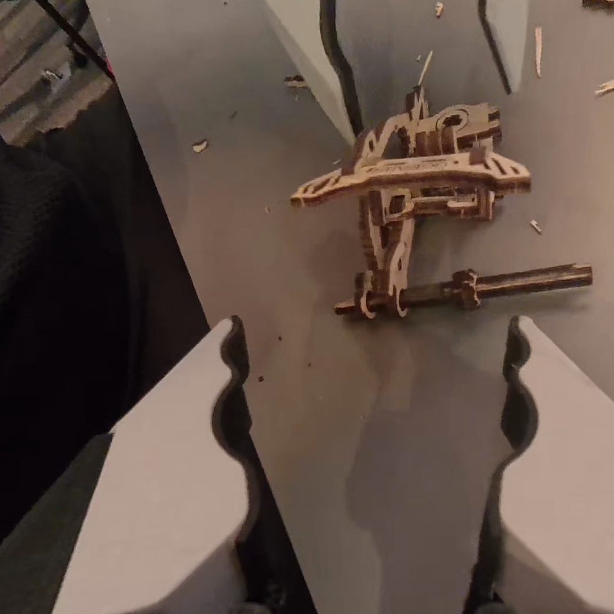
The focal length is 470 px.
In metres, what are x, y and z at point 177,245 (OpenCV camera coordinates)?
(-0.066, -0.030, 0.277)

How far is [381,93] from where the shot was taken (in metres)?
0.24

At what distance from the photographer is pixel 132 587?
6.3 centimetres

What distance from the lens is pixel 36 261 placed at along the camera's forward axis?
212 mm

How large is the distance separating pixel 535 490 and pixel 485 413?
0.08 meters

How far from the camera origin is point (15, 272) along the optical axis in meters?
0.20

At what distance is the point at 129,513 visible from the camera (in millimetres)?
74

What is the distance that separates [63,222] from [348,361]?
0.472ft

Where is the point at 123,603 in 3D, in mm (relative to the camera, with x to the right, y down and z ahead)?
(-23, 39, 61)

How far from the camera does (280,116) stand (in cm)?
27.6

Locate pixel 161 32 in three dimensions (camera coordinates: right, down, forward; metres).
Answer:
(-0.101, -0.199, 0.402)

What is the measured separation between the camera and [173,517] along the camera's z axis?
0.07 m

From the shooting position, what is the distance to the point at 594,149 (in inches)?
6.51

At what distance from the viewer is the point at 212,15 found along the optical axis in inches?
14.59
